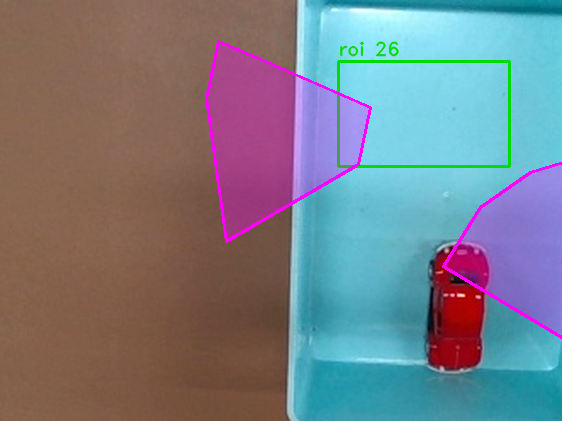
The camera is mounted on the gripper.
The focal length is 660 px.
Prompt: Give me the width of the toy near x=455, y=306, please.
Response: Approx. 4.2 centimeters

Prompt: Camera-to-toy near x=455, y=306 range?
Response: Approx. 51.8 centimeters

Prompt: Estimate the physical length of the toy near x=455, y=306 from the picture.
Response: Approx. 10.7 centimeters

